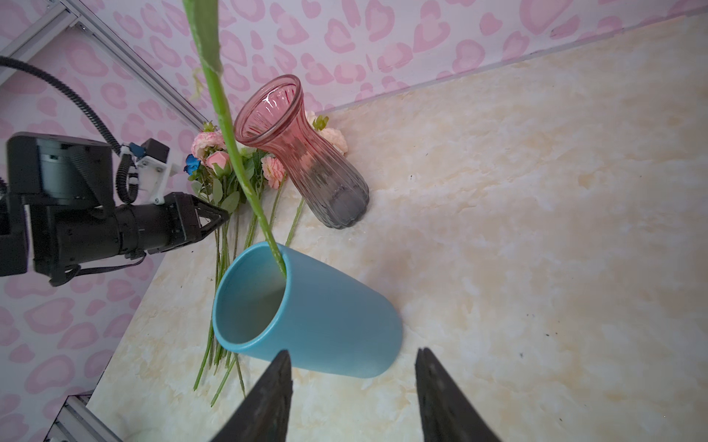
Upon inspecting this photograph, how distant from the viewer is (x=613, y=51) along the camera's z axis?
0.365 meters

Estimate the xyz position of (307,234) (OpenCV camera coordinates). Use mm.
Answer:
(-83, 22, 467)

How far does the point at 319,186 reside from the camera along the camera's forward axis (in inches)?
14.04

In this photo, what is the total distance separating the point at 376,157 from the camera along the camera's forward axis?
18.86 inches

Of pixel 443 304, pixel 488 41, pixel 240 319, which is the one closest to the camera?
pixel 240 319

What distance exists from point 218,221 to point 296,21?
0.404 metres

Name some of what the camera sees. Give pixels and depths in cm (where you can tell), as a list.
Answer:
- ribbed pink-to-grey glass vase (302, 153)
- blue vase (306, 318): 16.6 cm

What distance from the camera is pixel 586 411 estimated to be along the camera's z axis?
0.224 metres

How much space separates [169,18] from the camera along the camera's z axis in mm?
550

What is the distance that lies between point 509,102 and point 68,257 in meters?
0.607

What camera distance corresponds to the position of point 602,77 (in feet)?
1.166

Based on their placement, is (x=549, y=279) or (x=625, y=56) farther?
(x=625, y=56)

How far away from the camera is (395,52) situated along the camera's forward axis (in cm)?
50.4

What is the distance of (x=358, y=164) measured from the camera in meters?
0.492

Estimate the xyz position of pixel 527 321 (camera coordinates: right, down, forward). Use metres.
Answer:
(0.192, 0.101, 0.271)

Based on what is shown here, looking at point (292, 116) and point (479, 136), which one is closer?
point (292, 116)

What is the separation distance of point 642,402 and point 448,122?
39.4 cm

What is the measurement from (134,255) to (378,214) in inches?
13.25
